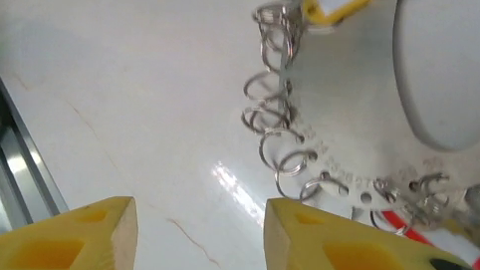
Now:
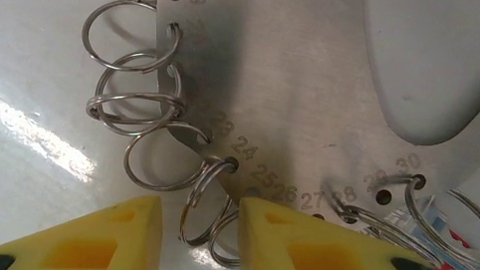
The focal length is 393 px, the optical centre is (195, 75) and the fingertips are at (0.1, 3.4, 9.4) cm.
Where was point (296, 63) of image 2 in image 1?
[353, 99]
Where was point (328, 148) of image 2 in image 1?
[372, 150]
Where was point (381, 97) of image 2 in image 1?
[415, 119]
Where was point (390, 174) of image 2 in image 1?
[419, 170]
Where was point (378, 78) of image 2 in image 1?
[414, 107]
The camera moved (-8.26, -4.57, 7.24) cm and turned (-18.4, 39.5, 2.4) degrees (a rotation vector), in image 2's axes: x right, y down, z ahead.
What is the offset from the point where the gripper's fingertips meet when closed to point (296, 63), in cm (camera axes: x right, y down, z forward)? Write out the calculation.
Match in image 1: (353, 99)
Lens distortion: small
With the camera's turn undone = (353, 99) rotated by (18.4, -39.5, -2.4) degrees = (66, -35)
Parallax in x = 66 - 296 = -230 px
Pixels from centre = 66 - 195 = -129 px
Depth = (focal length × move right - pixels from centre × move ahead) / parallax = (393 × (-8.26) - (-129) × 7.24) / (-230) = (-3246.18 - (-933.96)) / (-230) = -2312.22 / (-230) = 10.1 cm
Right of the camera = (x - centre x) × depth / focal length = (296 - 195) × 10.1 / 393 = 2.6 cm
Down from the camera = (y - centre y) × depth / focal length = (63 - 75) × 10.1 / 393 = -0.3 cm
From the fingertips = (right, down, depth) - fingertips = (2.6, -0.3, 10.1) - (0.1, 3.4, 9.4) = (2.5, -3.7, 0.7) cm
Between the fingers? no
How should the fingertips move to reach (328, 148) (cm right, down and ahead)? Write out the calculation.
Match in image 1: (372, 150)
Lens distortion: small
With the camera's turn undone = (372, 150) rotated by (18.4, -39.5, -2.4) degrees = (85, 16)
Parallax in x = 85 - 328 = -243 px
Pixels from centre = 85 - 195 = -110 px
Depth = (focal length × move right - pixels from centre × move ahead) / parallax = (393 × (-8.26) - (-110) × 7.24) / (-243) = (-3246.18 - (-796.4)) / (-243) = -2449.78 / (-243) = 10.1 cm
Right of the camera = (x - centre x) × depth / focal length = (328 - 195) × 10.1 / 393 = 3.4 cm
Down from the camera = (y - centre y) × depth / focal length = (148 - 75) × 10.1 / 393 = 1.9 cm
From the fingertips = (right, down, depth) - fingertips = (3.4, 1.9, 10.1) - (0.1, 3.4, 9.4) = (3.3, -1.5, 0.7) cm
Between the fingers? maybe
